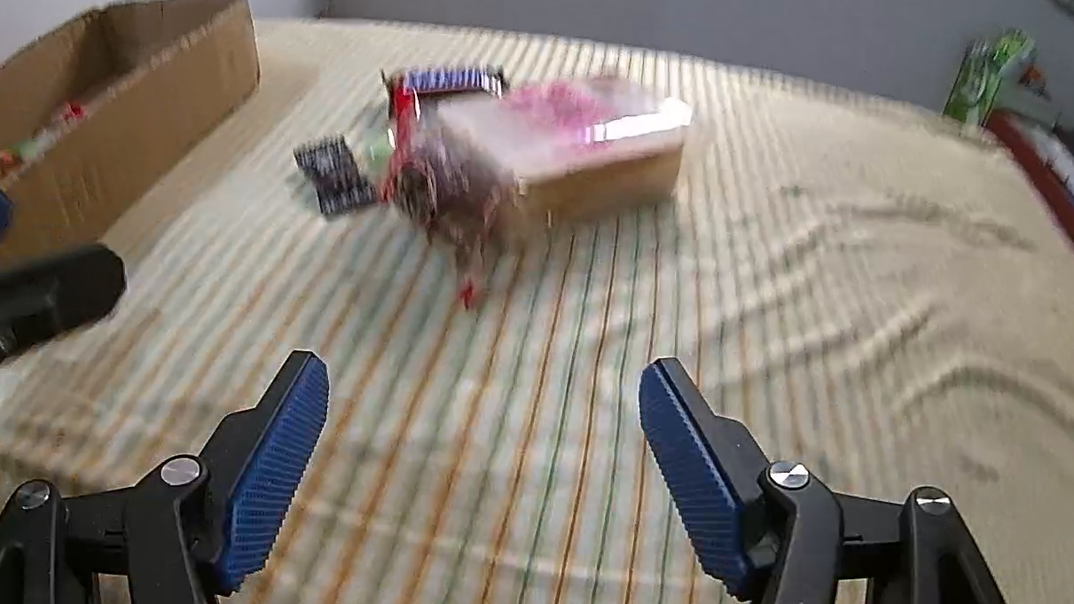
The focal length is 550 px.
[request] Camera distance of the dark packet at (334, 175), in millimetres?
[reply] 246 millimetres
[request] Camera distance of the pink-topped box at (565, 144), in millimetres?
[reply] 221 millimetres
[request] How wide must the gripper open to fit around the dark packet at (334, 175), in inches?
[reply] 1.0 inches
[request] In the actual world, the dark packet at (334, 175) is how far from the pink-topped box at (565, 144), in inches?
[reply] 4.1 inches
